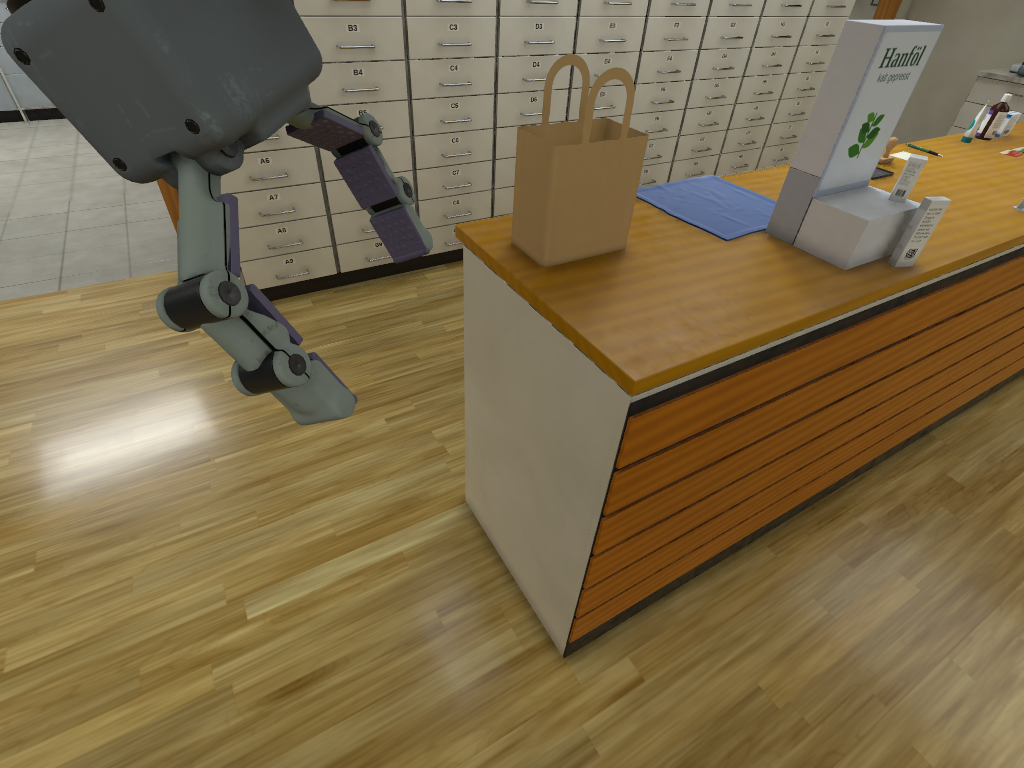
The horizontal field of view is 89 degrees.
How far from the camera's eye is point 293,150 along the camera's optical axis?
2.176 metres

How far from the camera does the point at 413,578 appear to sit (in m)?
1.486

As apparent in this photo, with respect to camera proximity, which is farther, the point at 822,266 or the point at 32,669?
the point at 32,669

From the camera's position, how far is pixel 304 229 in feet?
7.825

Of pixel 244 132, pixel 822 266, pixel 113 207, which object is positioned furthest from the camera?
pixel 113 207

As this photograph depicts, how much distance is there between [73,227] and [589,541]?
3.588m

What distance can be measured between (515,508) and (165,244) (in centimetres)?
276.7

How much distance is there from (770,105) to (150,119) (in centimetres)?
414.5

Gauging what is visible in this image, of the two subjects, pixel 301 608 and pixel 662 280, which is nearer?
pixel 662 280

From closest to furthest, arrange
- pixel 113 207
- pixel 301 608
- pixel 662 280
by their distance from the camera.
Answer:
pixel 662 280, pixel 301 608, pixel 113 207

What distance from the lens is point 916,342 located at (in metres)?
1.281

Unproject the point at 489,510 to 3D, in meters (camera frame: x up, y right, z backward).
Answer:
(-0.366, -0.065, -1.516)

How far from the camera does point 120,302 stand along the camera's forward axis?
247.6 centimetres

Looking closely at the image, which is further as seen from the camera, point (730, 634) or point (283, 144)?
point (283, 144)

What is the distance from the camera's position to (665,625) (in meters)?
1.420

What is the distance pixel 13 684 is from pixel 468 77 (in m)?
2.570

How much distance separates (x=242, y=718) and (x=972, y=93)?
5301mm

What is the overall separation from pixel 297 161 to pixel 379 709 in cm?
205.2

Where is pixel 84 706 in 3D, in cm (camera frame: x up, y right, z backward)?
(-74.2, -98.4, -120.4)

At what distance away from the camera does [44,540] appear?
4.979 ft

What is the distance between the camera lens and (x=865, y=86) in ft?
3.116

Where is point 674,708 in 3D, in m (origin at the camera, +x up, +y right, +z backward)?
(-0.784, 0.393, -1.265)

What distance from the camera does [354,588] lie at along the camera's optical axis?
145.5 cm
